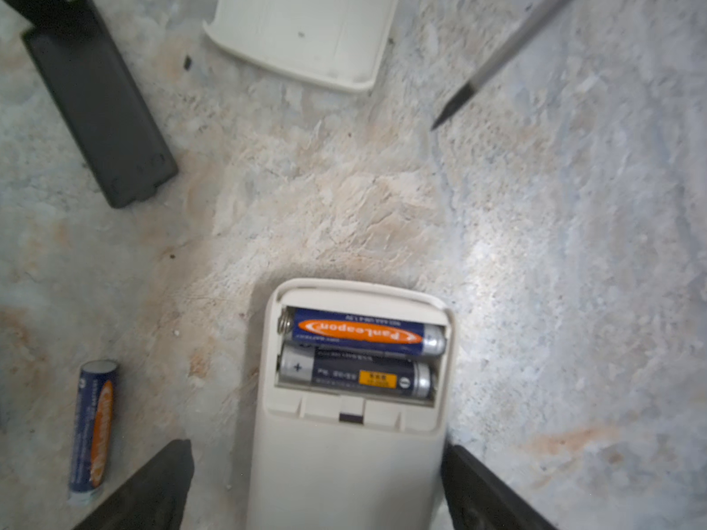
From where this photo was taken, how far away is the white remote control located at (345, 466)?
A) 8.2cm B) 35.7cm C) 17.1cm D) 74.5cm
A
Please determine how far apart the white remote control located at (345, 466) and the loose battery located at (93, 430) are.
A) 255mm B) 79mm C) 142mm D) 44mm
B
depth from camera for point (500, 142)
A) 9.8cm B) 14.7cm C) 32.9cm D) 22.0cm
A
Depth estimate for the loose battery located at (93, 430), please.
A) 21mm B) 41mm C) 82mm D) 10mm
C
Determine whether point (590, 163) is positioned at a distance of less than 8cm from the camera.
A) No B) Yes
A
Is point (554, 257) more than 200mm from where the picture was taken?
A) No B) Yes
A
